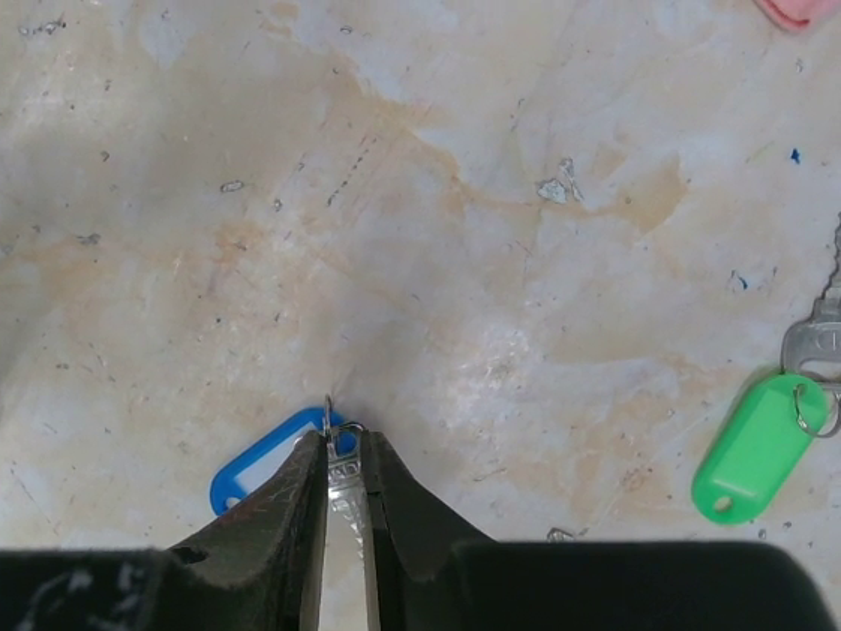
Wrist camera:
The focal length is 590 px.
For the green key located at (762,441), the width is 2.2 centimeters.
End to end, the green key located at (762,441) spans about 4.8 centimeters.
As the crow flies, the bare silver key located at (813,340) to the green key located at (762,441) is 3.1 centimeters.
